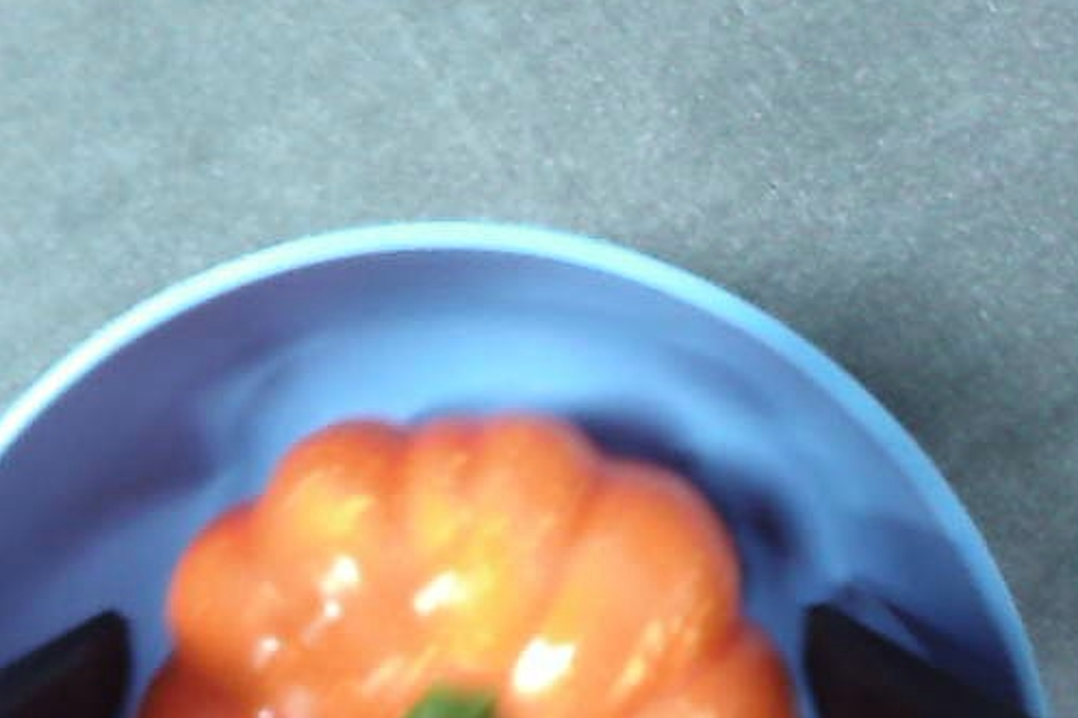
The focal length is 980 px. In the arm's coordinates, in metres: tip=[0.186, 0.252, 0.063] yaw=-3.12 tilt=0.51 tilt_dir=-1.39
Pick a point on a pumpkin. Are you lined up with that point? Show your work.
Pumpkin: pixel (463, 682)
Spot straight below the gripper: (474, 639)
Error right in the image: about 0.000 m
Error up in the image: about -0.003 m
Image right, in the arm's axes = (cos(yaw), sin(yaw)) = (cos(-3.12), sin(-3.12)) = (-1.000, -0.022)
Image up, in the arm's axes = (-sin(yaw), cos(yaw)) = (0.022, -1.000)
Move = error right * image right + error up * image up = 0.000 * (-1.000, -0.022) + (-0.003) * (0.022, -1.000) = (0.000, 0.003) m
New position = tip + move = (0.186, 0.252) + (0.000, 0.003) = (0.186, 0.255) m
Distance to move = sqrt(0.000^2 + 0.003^2) = 0.003 m
Lined up (within 0.02 m)? 0.003 < 0.02, so yes
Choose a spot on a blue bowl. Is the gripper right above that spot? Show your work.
Blue bowl: pixel (35, 473)
Spot straight below the gripper: (474, 639)
Error right in the image: about -0.052 m
Error up in the image: about 0.019 m
Image right, in the arm's axes = (cos(yaw), sin(yaw)) = (cos(-3.12), sin(-3.12)) = (-1.000, -0.022)
Image up, in the arm's axes = (-sin(yaw), cos(yaw)) = (0.022, -1.000)
Move = error right * image right + error up * image up = -0.052 * (-1.000, -0.022) + 0.019 * (0.022, -1.000) = (0.052, -0.018) m
New position = tip + move = (0.186, 0.252) + (0.052, -0.018) = (0.238, 0.234) m
Distance to move = sqrt(0.052^2 + (-0.018)^2) = 0.055 m
Lined up (within 0.02 m)? 0.055 >= 0.02, so no
